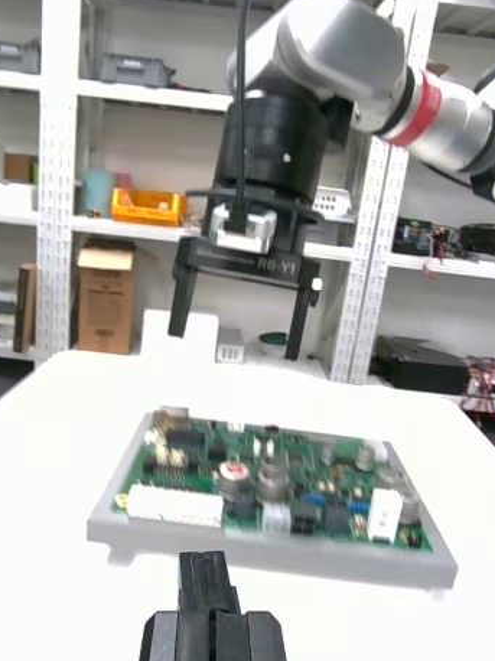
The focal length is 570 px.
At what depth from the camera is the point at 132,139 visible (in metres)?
2.755

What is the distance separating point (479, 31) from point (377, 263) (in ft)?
3.830

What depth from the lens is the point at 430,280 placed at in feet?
9.464

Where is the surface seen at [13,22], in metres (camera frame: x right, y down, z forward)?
(-0.994, -1.309, 2.454)

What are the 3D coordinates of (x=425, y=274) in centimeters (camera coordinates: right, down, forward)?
(87.6, -27.1, 285.8)

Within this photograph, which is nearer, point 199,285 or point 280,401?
point 280,401

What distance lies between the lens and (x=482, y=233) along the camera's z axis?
9.677ft

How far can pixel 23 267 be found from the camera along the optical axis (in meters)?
2.494

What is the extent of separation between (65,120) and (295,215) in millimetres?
2174

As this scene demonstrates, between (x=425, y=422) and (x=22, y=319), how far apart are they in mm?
2094

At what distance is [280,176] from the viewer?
17.36 inches

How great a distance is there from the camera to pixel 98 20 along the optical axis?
2.494m

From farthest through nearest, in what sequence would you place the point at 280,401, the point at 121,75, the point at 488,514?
the point at 121,75 > the point at 280,401 > the point at 488,514

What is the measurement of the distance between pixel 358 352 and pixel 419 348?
402mm

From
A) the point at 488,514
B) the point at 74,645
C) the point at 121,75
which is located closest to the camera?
the point at 74,645

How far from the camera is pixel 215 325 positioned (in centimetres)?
268.1

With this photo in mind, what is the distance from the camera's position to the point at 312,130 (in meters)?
0.449

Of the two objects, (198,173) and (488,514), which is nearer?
(488,514)

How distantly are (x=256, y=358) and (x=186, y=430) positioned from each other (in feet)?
8.032

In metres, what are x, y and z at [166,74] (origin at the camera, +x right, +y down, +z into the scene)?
(-0.325, -1.023, 2.327)

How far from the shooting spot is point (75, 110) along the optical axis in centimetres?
234.4

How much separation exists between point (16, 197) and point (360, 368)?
172.3 centimetres

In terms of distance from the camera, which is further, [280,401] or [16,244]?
[16,244]
